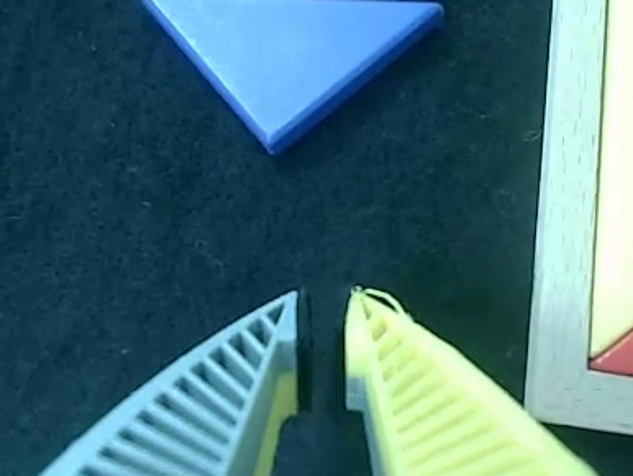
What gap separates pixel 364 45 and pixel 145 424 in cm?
8.7

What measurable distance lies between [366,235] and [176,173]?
4.3cm

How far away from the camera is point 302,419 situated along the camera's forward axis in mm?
147

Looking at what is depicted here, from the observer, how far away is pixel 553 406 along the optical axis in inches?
5.47

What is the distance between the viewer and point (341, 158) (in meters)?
0.156

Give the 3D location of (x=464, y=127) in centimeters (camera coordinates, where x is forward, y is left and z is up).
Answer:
(15.4, -3.1, 2.3)

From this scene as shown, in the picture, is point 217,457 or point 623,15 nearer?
point 217,457

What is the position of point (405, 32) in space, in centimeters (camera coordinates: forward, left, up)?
(15.2, -1.8, 4.3)

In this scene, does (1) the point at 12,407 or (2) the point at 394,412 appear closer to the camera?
(2) the point at 394,412

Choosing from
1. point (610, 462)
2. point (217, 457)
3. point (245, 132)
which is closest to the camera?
point (217, 457)

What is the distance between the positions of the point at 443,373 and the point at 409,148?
2.49 inches

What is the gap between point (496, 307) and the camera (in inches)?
5.76

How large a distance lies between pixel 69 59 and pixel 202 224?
0.050m

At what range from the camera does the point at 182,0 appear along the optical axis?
159 mm

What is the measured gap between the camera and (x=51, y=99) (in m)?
0.167

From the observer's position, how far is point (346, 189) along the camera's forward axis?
0.154 m

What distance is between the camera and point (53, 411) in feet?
0.502

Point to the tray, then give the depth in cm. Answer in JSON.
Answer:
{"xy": [558, 224], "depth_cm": 14.5}
